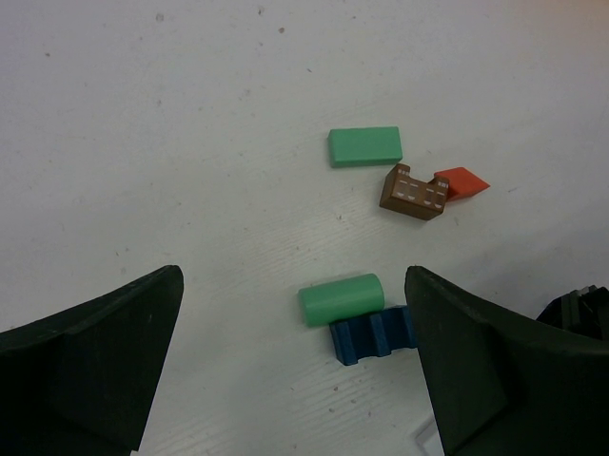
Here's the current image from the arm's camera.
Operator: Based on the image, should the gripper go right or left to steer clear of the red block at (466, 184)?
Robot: Left.
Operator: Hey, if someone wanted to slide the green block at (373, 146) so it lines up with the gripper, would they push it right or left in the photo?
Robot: Left.
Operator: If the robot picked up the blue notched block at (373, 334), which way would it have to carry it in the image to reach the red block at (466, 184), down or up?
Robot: Up.
